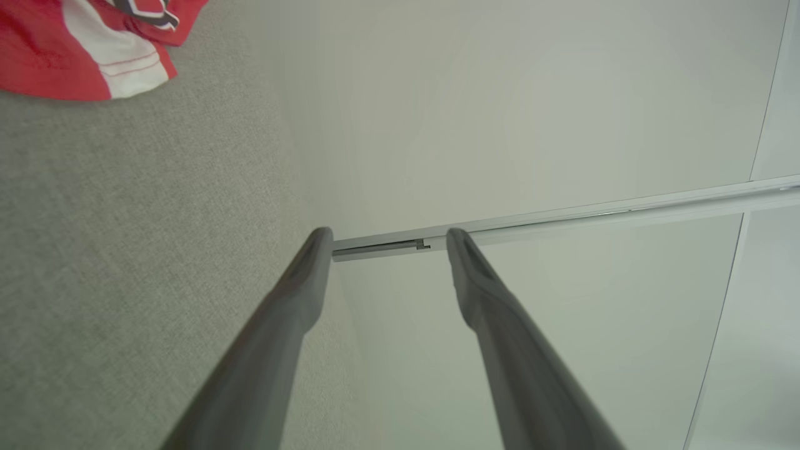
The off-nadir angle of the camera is 83 degrees.
